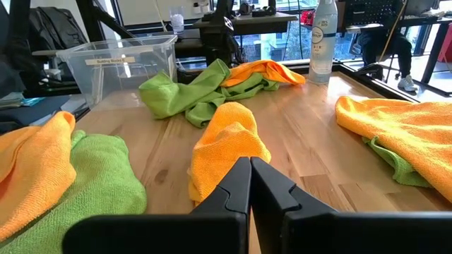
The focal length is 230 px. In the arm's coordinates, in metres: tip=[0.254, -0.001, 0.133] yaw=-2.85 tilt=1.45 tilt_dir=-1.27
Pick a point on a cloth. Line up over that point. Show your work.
Cloth: at (229, 141)
Going straight down, the gripper lands: below the picture
Error right in the picture ≈ -0.018 m
Error up in the picture ≈ 0.167 m
Picture right, in the arm's axes = (cos(yaw), sin(yaw)) = (cos(-2.85), sin(-2.85)) = (-0.958, -0.287)
Picture up, in the arm's axes = (-sin(yaw), cos(yaw)) = (0.287, -0.958)
Move = error right * picture right + error up * picture up = -0.018 * (-0.958, -0.287) + 0.167 * (0.287, -0.958) = (0.065, -0.155) m
Target = tip + move = (0.254, -0.001) + (0.065, -0.155) = (0.319, -0.156) m
Distance to move = sqrt(0.065^2 + (-0.155)^2) = 0.168 m
Lined up already (within 0.02 m)? 0.168 >= 0.02, so no
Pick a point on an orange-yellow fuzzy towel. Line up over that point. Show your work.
Orange-yellow fuzzy towel: at (37, 169)
Going straight down, the gripper lands: below the picture
Error right in the picture ≈ -0.233 m
Error up in the picture ≈ 0.114 m
Picture right, in the arm's axes = (cos(yaw), sin(yaw)) = (cos(-2.85), sin(-2.85)) = (-0.958, -0.287)
Picture up, in the arm's axes = (-sin(yaw), cos(yaw)) = (0.287, -0.958)
Move = error right * picture right + error up * picture up = -0.233 * (-0.958, -0.287) + 0.114 * (0.287, -0.958) = (0.256, -0.042) m
Target = tip + move = (0.254, -0.001) + (0.256, -0.042) = (0.510, -0.043) m
Distance to move = sqrt(0.256^2 + (-0.042)^2) = 0.259 m
Lined up already (within 0.02 m)? 0.259 >= 0.02, so no
